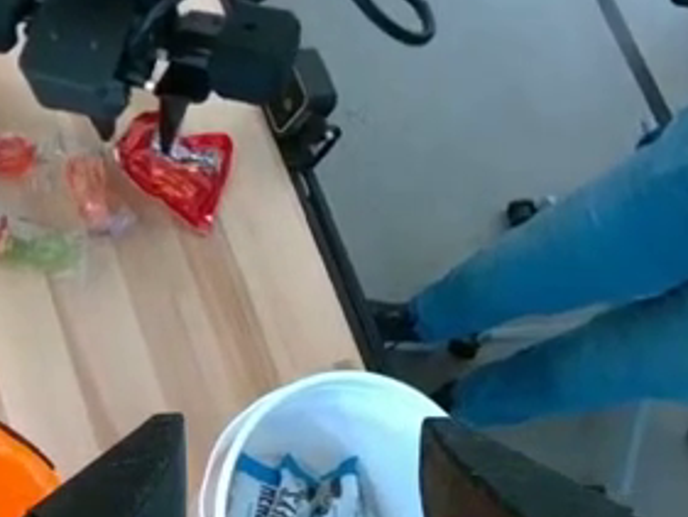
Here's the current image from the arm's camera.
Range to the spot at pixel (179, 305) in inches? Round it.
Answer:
19 in
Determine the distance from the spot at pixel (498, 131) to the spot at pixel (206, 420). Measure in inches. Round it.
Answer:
65 in
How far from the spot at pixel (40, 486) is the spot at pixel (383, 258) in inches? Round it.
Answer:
56 in
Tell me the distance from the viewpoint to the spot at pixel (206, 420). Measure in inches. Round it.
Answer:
18 in
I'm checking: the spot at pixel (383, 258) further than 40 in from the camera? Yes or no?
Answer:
yes
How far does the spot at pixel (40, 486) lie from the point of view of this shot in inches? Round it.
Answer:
11 in
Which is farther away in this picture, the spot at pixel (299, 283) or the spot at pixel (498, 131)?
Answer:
the spot at pixel (498, 131)
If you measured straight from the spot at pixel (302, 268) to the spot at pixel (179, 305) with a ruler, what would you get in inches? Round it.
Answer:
4 in
